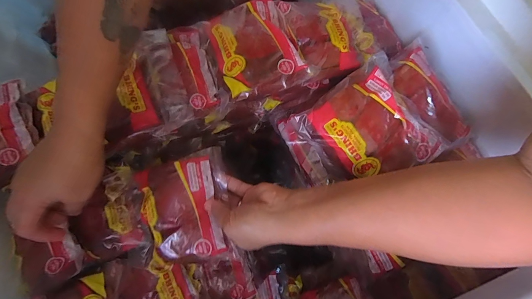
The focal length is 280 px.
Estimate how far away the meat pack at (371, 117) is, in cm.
31.3
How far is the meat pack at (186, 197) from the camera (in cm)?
33.8
